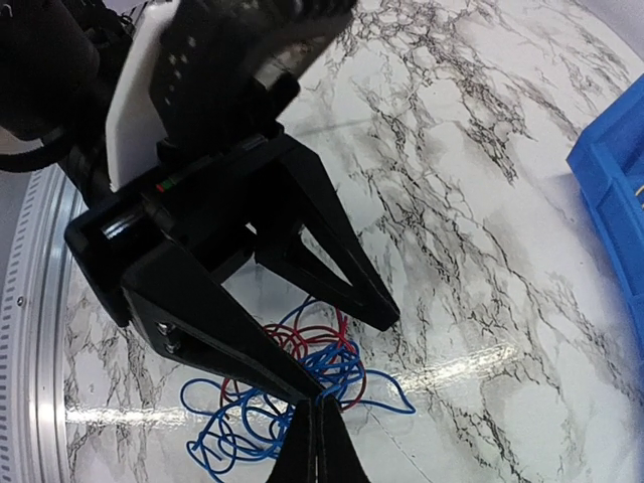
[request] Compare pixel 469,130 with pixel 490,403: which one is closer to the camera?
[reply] Pixel 490,403.
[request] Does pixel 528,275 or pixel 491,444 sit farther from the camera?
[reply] Pixel 528,275.
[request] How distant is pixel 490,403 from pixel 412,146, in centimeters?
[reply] Roughly 19.2 cm.
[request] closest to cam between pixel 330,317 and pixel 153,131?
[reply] Pixel 153,131.
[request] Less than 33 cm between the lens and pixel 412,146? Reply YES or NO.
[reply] YES.
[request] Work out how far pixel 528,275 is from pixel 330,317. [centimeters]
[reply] Roughly 13.5 cm.
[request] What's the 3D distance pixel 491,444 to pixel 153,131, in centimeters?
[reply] Roughly 22.7 cm.
